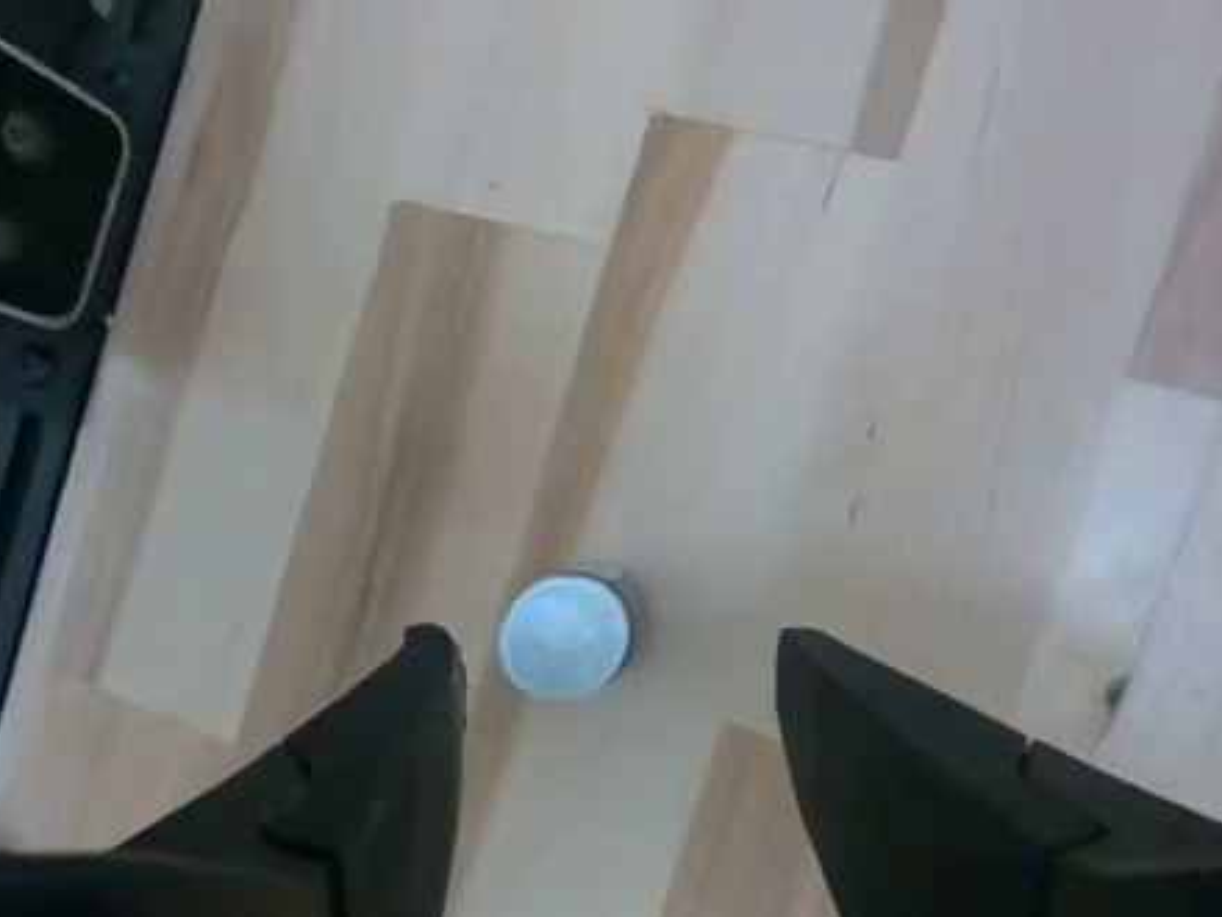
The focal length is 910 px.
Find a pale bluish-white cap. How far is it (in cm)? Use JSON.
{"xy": [567, 623], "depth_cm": 12.7}
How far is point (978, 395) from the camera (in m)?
0.149
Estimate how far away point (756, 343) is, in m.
0.157
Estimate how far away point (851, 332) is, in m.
0.154
